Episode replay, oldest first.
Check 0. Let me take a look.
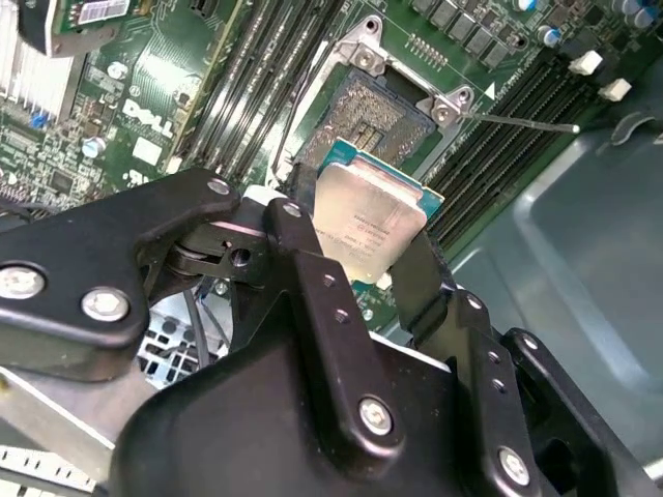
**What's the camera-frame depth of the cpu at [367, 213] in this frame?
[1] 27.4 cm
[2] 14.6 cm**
[2] 14.6 cm

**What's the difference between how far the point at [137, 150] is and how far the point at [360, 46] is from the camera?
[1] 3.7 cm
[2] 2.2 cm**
[1] 3.7 cm

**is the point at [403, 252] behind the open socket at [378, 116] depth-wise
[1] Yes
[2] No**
[2] No

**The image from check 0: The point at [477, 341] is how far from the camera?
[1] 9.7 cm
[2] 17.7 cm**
[1] 9.7 cm

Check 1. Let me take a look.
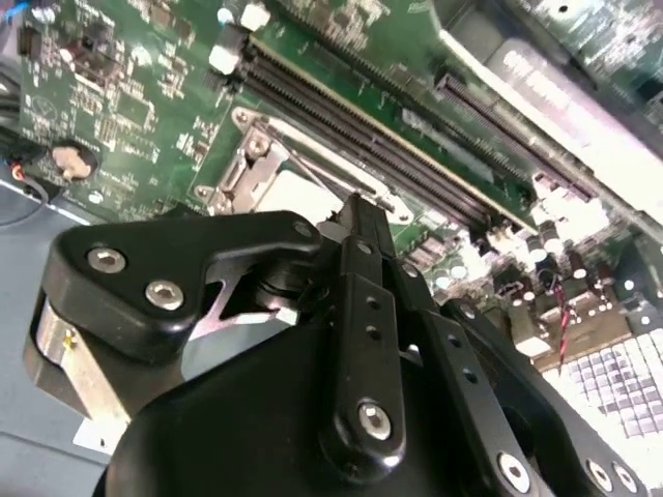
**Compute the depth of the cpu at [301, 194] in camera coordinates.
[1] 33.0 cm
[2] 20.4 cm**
[2] 20.4 cm

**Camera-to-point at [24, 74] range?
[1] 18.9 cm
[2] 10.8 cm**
[1] 18.9 cm

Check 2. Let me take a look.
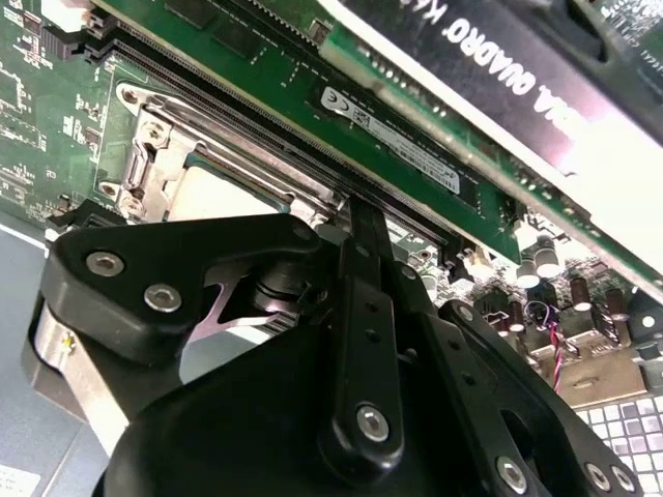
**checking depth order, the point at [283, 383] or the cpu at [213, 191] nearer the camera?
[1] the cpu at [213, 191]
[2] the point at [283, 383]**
[2] the point at [283, 383]

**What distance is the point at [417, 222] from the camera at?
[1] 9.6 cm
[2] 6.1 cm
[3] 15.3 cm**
[3] 15.3 cm

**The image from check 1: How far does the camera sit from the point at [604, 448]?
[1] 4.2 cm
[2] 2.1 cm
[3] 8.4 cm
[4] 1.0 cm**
[3] 8.4 cm

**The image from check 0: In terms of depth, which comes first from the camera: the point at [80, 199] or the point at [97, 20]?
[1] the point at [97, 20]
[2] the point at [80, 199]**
[1] the point at [97, 20]

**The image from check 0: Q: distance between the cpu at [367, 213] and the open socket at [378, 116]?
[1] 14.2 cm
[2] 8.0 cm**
[2] 8.0 cm

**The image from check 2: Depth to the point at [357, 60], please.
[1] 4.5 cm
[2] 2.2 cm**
[1] 4.5 cm

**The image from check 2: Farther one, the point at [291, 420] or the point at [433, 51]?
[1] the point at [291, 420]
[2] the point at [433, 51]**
[1] the point at [291, 420]

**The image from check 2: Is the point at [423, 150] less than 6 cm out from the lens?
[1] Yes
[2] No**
[2] No

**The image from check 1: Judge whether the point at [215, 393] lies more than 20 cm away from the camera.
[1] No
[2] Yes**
[1] No

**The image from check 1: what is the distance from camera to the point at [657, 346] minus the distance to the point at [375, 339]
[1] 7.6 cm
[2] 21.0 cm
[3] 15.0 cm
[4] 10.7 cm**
[4] 10.7 cm

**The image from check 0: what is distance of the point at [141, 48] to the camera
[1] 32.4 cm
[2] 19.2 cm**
[2] 19.2 cm

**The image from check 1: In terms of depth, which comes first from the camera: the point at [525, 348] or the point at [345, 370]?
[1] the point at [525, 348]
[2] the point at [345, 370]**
[2] the point at [345, 370]

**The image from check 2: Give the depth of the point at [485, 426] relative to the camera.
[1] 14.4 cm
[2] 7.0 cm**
[2] 7.0 cm

